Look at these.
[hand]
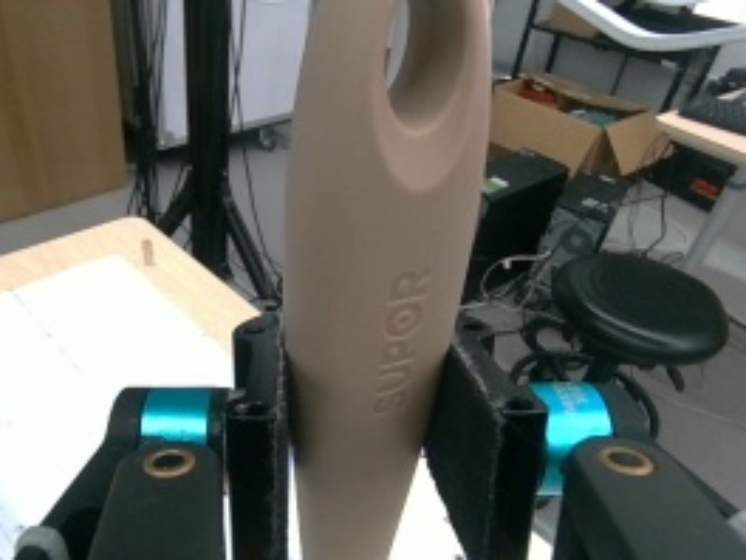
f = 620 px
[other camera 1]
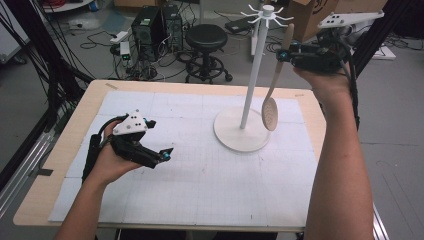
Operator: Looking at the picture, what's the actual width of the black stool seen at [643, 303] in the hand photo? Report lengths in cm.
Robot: approximately 28.6 cm
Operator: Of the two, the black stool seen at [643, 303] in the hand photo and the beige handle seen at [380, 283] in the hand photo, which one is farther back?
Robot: the black stool
